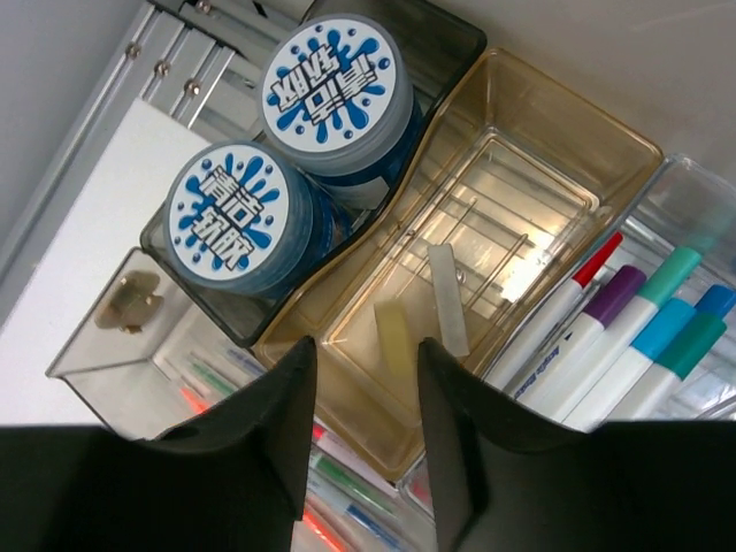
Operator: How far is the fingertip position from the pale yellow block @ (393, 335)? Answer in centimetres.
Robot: 9.4 cm
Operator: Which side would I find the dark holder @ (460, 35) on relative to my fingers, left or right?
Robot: right
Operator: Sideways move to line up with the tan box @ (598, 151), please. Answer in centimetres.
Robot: right 9.8 cm
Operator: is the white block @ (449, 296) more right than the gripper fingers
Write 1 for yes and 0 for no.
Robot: 1
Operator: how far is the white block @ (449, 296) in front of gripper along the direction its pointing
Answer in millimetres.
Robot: 57 mm
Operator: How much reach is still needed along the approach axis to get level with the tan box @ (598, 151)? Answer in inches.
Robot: 3.3 in
